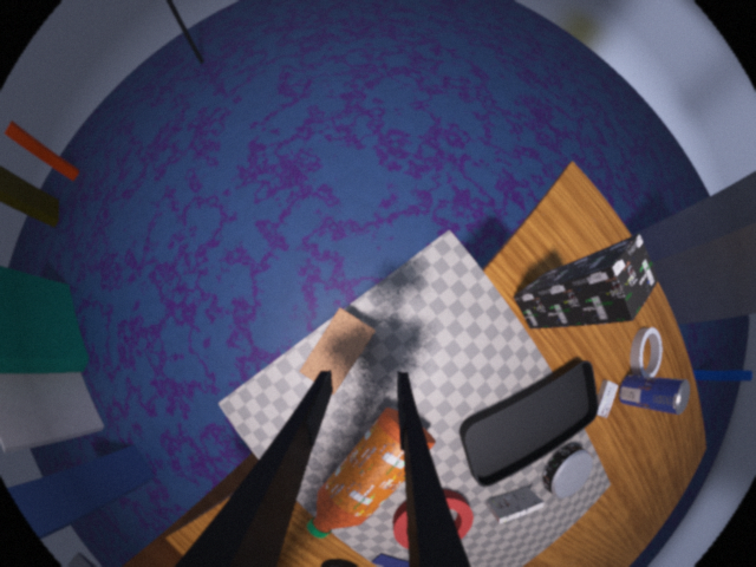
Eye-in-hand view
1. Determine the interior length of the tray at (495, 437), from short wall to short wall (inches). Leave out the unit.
8
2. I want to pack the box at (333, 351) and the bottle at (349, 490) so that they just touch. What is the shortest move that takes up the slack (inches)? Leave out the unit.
2
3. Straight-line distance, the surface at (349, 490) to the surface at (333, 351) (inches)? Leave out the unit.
6
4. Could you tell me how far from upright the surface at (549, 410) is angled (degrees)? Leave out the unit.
90
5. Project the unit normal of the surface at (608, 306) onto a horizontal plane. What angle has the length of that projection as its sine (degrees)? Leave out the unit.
90
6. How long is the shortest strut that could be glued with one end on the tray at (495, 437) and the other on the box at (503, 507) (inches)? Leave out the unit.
2
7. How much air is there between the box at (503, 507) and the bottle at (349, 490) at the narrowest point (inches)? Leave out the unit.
6
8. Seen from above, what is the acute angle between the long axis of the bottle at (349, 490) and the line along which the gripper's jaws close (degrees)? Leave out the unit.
55
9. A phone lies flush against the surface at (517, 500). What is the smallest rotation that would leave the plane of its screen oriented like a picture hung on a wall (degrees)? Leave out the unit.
0
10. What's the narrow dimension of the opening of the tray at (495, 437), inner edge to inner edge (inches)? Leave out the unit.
4
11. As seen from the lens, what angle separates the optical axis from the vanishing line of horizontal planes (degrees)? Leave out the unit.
80
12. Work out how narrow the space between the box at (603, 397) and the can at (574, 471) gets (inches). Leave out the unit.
2
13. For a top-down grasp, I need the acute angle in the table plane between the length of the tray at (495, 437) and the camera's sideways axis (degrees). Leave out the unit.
18
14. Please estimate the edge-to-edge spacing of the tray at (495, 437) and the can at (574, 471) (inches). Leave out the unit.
1
